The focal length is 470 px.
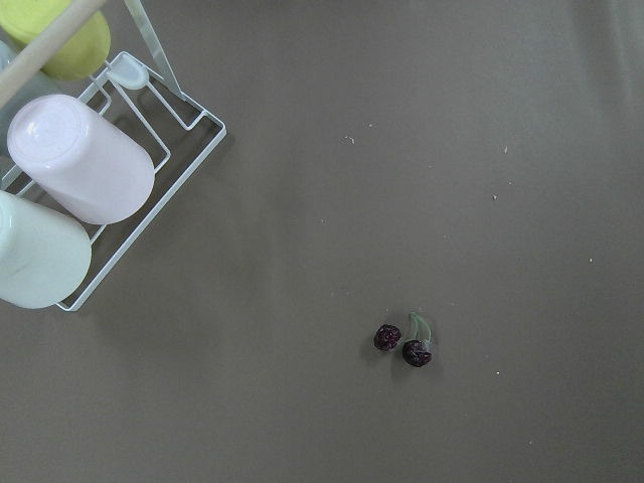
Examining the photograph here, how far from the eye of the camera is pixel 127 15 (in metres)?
0.486

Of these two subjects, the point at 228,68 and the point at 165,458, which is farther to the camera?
the point at 228,68

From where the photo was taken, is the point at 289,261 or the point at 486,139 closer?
the point at 289,261

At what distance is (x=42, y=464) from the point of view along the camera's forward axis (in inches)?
15.92

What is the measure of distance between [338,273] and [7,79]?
11.79 inches

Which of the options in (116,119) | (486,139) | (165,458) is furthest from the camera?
(486,139)

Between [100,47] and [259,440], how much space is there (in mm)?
361

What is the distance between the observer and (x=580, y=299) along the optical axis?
1.552 feet

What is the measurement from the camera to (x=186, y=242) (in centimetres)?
45.0

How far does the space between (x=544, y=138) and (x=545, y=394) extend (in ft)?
0.870

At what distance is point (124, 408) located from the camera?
0.418 metres

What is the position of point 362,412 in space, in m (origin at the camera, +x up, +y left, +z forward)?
(-0.156, -0.037, 0.435)

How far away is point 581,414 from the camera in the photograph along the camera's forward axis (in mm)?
452

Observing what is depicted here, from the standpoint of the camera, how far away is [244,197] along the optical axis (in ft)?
1.518

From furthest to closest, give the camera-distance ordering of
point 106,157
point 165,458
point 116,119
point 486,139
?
1. point 486,139
2. point 116,119
3. point 165,458
4. point 106,157

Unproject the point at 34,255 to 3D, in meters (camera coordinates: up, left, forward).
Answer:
(-0.007, 0.188, 0.305)

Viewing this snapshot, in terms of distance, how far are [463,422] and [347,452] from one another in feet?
0.370

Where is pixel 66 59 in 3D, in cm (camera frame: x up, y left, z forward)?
(14.3, 19.9, 36.2)

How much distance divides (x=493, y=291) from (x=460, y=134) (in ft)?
0.549

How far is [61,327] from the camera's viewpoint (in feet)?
1.398

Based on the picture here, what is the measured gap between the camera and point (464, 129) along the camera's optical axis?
1.628 feet

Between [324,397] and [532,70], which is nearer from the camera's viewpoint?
[324,397]

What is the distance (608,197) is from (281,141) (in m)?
0.350
